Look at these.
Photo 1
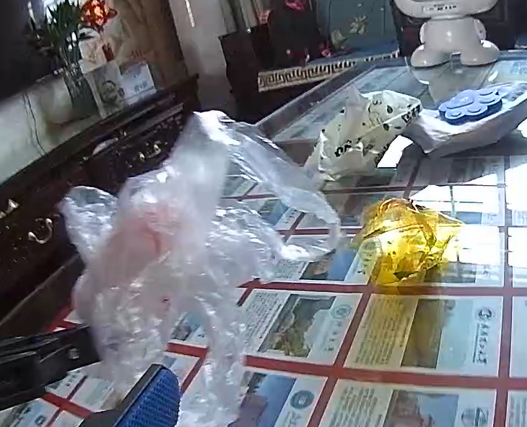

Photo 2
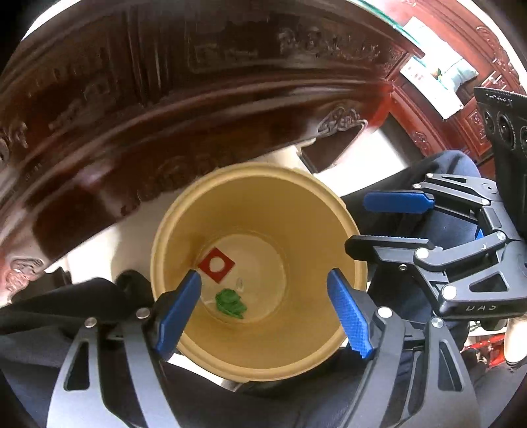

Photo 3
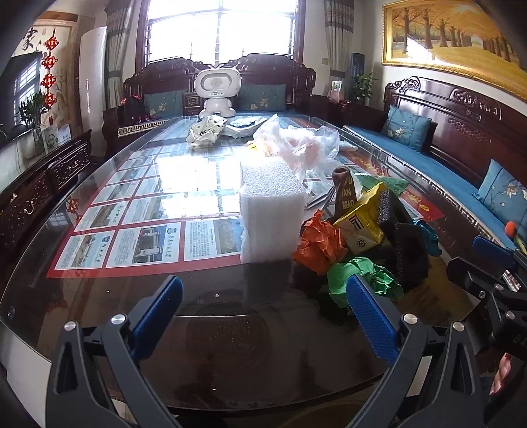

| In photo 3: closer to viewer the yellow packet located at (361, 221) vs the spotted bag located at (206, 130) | the yellow packet |
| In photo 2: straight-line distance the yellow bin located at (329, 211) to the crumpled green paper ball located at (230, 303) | 303 millimetres |
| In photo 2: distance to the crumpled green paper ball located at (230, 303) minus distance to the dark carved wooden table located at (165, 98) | 295 millimetres |
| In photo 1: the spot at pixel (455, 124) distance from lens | 494 millimetres |
